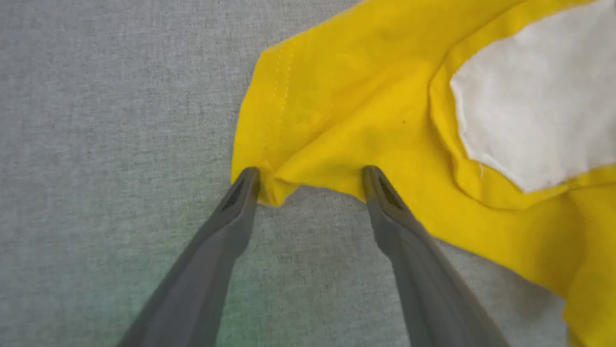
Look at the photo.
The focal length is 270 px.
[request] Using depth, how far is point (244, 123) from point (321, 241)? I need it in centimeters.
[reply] approx 5.2 cm
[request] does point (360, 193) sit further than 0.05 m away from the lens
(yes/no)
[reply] yes
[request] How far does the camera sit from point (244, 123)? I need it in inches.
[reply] About 3.9 in.
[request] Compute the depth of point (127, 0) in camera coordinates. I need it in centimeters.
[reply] Somewhere near 10.5 cm.
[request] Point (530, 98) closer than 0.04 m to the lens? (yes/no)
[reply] no
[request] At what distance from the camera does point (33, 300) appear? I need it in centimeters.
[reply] Looks like 8.6 cm.
